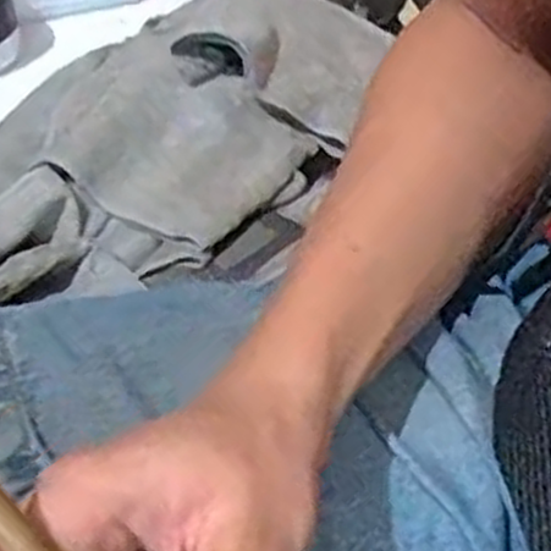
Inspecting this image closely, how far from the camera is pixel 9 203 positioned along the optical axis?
1.872ft

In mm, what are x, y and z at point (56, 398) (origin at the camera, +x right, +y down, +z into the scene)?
(-83, 47, 359)

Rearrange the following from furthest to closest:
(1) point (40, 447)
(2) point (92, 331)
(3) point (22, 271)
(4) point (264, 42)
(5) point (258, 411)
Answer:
(4) point (264, 42) → (3) point (22, 271) → (2) point (92, 331) → (1) point (40, 447) → (5) point (258, 411)

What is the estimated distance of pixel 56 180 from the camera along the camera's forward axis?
1.912 feet

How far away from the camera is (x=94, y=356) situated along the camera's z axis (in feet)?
1.23

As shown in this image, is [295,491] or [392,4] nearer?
[295,491]

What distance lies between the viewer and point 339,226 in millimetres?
349

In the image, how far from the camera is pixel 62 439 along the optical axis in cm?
35.1

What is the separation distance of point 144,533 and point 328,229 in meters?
0.15

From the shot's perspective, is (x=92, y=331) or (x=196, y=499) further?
(x=92, y=331)

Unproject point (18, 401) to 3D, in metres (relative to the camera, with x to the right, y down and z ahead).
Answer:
(-0.097, 0.048, 0.355)

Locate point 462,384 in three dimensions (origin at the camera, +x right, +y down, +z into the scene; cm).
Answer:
(7.3, 4.3, 36.9)

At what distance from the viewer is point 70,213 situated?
1.911 ft

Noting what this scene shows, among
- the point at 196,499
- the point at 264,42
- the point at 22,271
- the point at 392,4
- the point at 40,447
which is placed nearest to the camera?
the point at 196,499

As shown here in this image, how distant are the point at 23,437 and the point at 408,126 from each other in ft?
0.64

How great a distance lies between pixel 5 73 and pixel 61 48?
0.06m

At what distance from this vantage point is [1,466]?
339 millimetres

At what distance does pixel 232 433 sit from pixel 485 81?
0.23m

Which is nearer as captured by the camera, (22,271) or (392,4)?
(22,271)

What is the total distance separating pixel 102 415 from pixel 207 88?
31.0 cm

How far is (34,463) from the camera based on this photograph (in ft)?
1.12

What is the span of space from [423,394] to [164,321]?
109 mm

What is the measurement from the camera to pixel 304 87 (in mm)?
633
